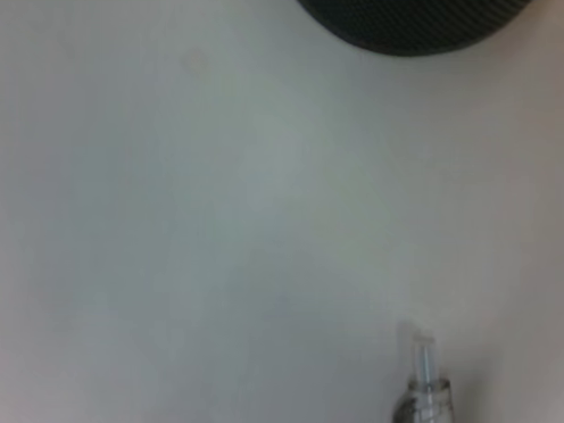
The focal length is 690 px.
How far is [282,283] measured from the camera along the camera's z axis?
0.607ft

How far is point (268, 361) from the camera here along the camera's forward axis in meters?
0.184

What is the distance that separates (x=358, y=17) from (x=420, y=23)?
0.015m

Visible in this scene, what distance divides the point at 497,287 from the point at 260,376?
67 mm

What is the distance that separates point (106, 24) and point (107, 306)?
0.077 meters

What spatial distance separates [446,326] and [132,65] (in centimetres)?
11.0

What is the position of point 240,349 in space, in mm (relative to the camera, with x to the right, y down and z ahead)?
(-11, 37, 184)

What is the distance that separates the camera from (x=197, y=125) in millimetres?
187

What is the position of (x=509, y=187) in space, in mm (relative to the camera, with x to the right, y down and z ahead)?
(61, -7, 186)

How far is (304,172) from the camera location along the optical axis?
186 mm

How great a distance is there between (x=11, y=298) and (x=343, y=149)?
9.8cm

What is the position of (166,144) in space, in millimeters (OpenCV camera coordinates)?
(-31, -18, 187)

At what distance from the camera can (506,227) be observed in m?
0.185

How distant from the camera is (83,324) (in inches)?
7.27

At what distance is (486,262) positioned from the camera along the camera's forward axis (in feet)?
0.607

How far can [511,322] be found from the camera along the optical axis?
0.184 m

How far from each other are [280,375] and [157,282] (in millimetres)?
41

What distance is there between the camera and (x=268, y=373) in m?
0.184
